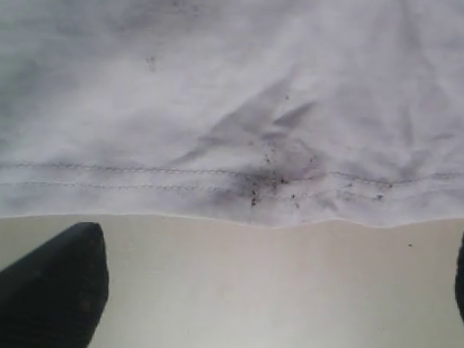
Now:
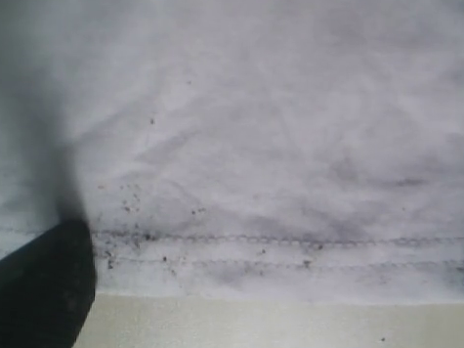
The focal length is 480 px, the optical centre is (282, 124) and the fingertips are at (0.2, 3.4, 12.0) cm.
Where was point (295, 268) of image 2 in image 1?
[371, 199]
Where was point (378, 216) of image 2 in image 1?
[424, 160]
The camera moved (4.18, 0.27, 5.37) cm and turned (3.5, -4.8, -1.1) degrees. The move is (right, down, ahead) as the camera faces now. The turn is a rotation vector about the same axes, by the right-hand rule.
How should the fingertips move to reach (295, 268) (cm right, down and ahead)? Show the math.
Match in image 1: (371, 199)
Lens distortion: small
Without the rotation = (371, 199) rotated by (-3.5, 4.8, 1.1) degrees = (413, 233)
Shift in x = 413 - 295 = 118 px
Pixels from centre = 413 - 282 = 131 px
Depth = (focal length · move right - pixels from centre · move ahead) / shift = (480 · 4.18 - 131 · 5.37) / 118 = (2006.4 - 703.47) / 118 = 1302.93 / 118 = 11.0 cm
Right of the camera = (x - centre x) · depth / focal length = (295 - 282) · 11.0 / 480 = 0.3 cm
Down from the camera = (y - centre y) · depth / focal length = (268 - 124) · 11.0 / 480 = 3.3 cm
From the fingertips = (right, down, depth) - fingertips = (0.3, 3.3, 11.0) - (0.2, 3.4, 12.0) = (0.1, -0.1, -1.0) cm
If I closed now, would that point be between the fingertips? yes
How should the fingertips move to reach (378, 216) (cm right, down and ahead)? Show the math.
Match in image 1: (424, 160)
Lens distortion: small
Without the rotation = (424, 160) rotated by (-3.5, 4.8, 1.1) degrees = (469, 194)
Shift in x = 469 - 378 = 91 px
Pixels from centre = 469 - 282 = 187 px
Depth = (focal length · move right - pixels from centre · move ahead) / shift = (480 · 4.18 - 187 · 5.37) / 91 = (2006.4 - 1004.19) / 91 = 1002.21 / 91 = 11.0 cm
Right of the camera = (x - centre x) · depth / focal length = (378 - 282) · 11.0 / 480 = 2.2 cm
Down from the camera = (y - centre y) · depth / focal length = (216 - 124) · 11.0 / 480 = 2.1 cm
From the fingertips = (right, down, depth) - fingertips = (2.2, 2.1, 11.0) - (0.2, 3.4, 12.0) = (2.0, -1.3, -1.0) cm
If I closed now, would that point be between the fingertips? maybe
